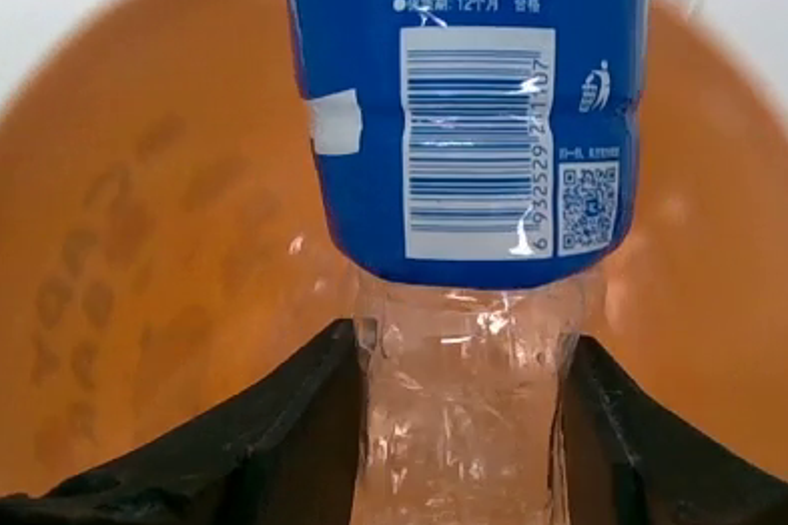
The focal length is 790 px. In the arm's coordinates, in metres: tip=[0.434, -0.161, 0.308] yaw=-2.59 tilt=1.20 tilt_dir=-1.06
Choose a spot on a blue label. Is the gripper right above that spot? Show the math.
Blue label: at (466, 71)
Going straight down, the gripper lands at: (463, 345)
Gap right in the picture ≈ -0.003 m
Gap up in the picture ≈ 0.028 m
Picture right, in the arm's axes = (cos(yaw), sin(yaw)) = (cos(-2.59), sin(-2.59)) = (-0.852, -0.524)
Picture up, in the arm's axes = (-sin(yaw), cos(yaw)) = (0.524, -0.852)
Move = gap right · picture right + gap up · picture up = -0.003 · (-0.852, -0.524) + 0.028 · (0.524, -0.852) = (0.017, -0.022) m
Goal = tip + move = (0.434, -0.161) + (0.017, -0.022) = (0.451, -0.183) m
Length of the move = √(0.017² + (-0.022)²) = 0.028 m
Lined up (within 0.02 m)? 0.028 ≥ 0.02, so no
